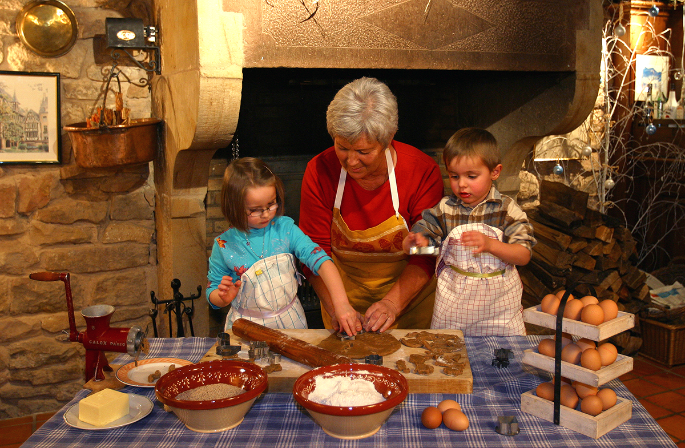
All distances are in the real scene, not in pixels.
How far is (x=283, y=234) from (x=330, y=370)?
0.76 meters

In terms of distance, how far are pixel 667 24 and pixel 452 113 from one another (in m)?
2.06

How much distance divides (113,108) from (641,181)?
3820mm

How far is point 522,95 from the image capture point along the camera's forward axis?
3.22 meters

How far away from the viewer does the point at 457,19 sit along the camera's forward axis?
99.3 inches

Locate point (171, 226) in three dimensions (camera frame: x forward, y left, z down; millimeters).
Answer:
(2707, 814, 11)

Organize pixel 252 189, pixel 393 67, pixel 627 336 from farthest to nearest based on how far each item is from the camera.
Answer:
pixel 627 336, pixel 393 67, pixel 252 189

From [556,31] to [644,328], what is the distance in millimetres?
2142

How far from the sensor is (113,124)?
252 cm

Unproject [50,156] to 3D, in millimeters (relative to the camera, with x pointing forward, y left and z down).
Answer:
(2725, 1399, -325)

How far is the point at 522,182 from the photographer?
3832mm

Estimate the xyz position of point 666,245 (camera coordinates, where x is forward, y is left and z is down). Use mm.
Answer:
(4430, -2523, 164)

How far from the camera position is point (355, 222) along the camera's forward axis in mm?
2244

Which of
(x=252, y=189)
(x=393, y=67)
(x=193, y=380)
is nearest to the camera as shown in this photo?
(x=193, y=380)

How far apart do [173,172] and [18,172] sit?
0.78 m

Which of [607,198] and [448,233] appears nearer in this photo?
[448,233]

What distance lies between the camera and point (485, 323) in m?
1.98

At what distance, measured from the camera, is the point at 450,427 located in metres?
1.29

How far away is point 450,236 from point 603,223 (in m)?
2.05

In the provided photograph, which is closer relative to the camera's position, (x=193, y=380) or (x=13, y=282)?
(x=193, y=380)

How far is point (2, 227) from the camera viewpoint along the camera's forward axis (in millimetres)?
2725

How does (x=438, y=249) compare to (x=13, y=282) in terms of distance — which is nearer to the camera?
(x=438, y=249)

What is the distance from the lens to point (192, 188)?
2674 mm
